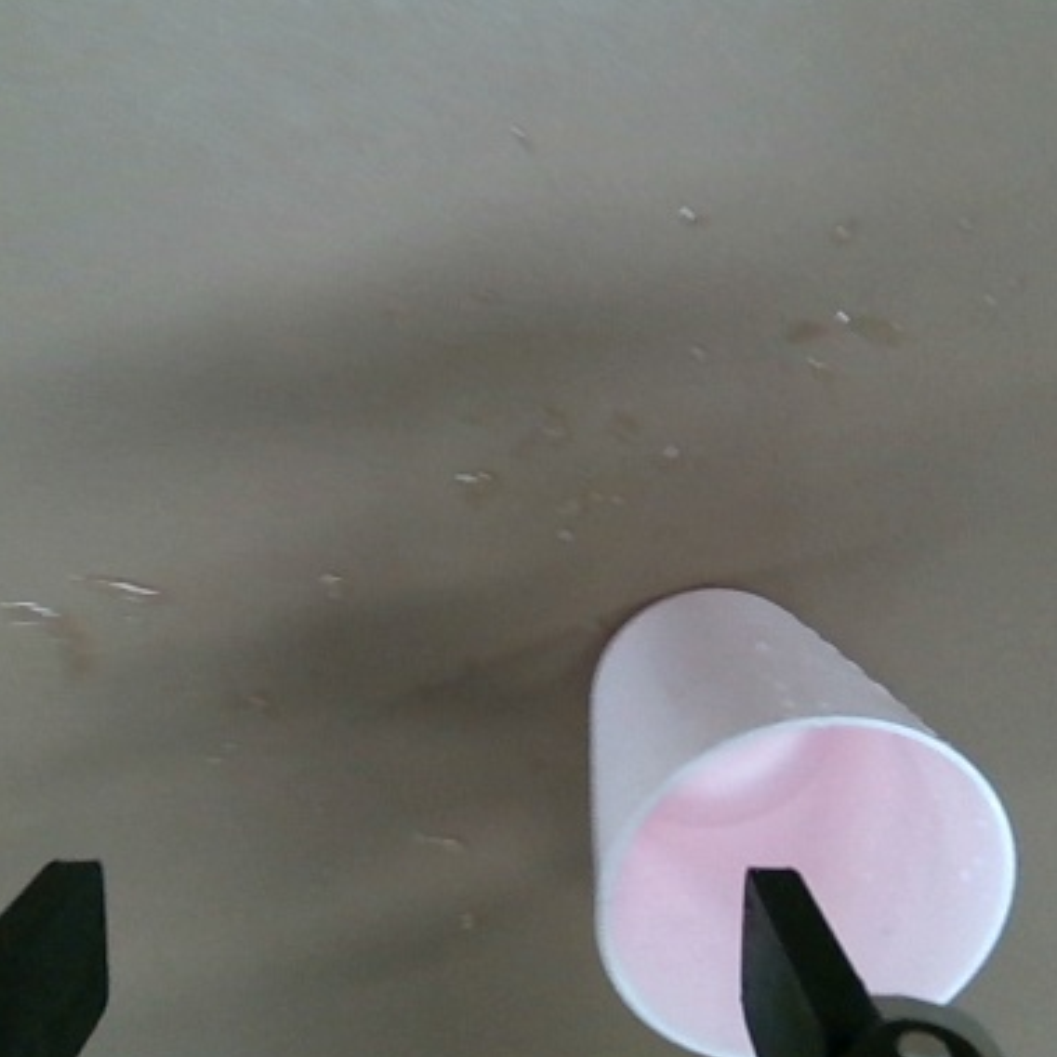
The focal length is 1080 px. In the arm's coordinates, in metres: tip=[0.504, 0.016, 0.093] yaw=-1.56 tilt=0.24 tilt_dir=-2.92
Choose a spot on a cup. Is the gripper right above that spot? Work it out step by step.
Cup: at (838, 804)
Going straight down, the gripper lands at: (430, 610)
Gap right in the image ≈ 0.092 m
Gap up in the image ≈ -0.039 m
Image right, in the arm's axes = (cos(yaw), sin(yaw)) = (cos(-1.56), sin(-1.56)) = (0.011, -1.000)
Image up, in the arm's axes = (-sin(yaw), cos(yaw)) = (1.000, 0.011)
Move = gap right × image right + gap up × image up = 0.092 × (0.011, -1.000) + (-0.039) × (1.000, 0.011) = (-0.038, -0.092) m
Target = tip + move = (0.504, 0.016) + (-0.038, -0.092) = (0.466, -0.076) m
Length of the move = √((-0.038)² + (-0.092)²) = 0.100 m
Lined up (within 0.02 m)? 0.100 ≥ 0.02, so no
